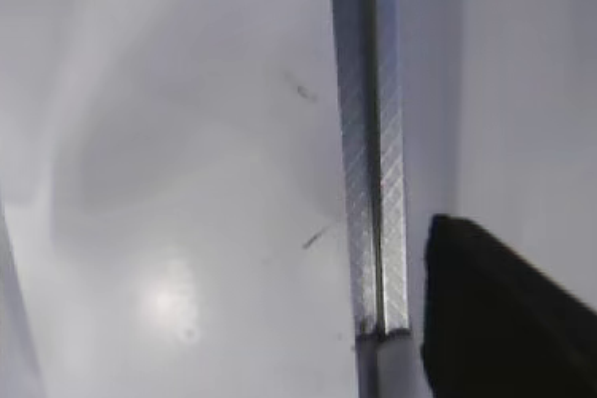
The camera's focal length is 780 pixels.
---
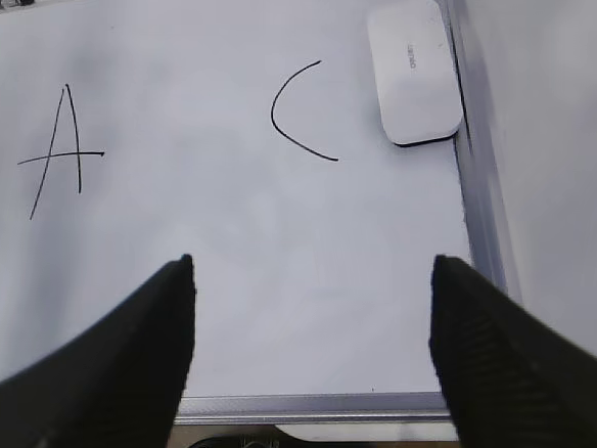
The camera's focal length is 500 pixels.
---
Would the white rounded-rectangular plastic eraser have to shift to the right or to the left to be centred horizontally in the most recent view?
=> left
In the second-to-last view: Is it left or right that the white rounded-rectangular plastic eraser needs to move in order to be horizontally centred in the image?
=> right
